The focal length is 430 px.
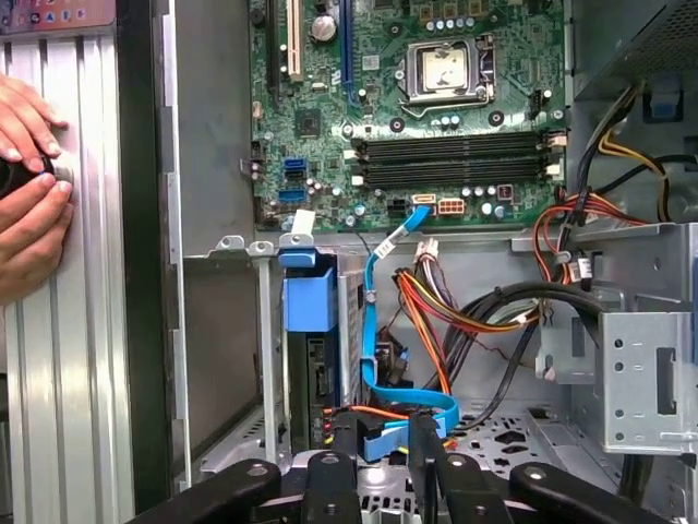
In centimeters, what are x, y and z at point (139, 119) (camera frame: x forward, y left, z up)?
(20.8, 10.2, 7.2)

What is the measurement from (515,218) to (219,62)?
252mm

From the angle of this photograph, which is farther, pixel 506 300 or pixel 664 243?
pixel 506 300

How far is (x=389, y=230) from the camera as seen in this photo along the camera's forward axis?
0.356 metres

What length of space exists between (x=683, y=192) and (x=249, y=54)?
0.361 metres

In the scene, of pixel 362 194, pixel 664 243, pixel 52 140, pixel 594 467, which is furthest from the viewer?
pixel 52 140

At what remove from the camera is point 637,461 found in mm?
199

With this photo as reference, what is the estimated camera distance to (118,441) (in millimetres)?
412

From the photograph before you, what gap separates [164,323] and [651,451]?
0.229 m

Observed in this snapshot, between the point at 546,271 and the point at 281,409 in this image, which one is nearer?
the point at 281,409

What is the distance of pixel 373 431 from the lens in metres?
0.154

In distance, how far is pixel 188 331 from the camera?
0.261 m

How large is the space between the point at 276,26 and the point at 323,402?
1.001ft

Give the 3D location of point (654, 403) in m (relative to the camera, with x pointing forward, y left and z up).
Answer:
(0.184, -0.132, -0.059)

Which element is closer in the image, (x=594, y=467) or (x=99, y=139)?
(x=594, y=467)

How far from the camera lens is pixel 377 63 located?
1.139 ft

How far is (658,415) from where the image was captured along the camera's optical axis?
0.184 meters

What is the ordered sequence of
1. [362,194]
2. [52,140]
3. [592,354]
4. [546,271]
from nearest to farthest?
[592,354] < [546,271] < [362,194] < [52,140]

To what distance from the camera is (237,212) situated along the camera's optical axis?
341 millimetres

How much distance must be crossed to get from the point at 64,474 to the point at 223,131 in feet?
1.222

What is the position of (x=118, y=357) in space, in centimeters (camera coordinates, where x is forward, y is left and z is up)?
(41.0, 22.1, -8.7)

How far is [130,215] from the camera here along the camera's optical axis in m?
0.210

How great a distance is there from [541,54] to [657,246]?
0.196 m
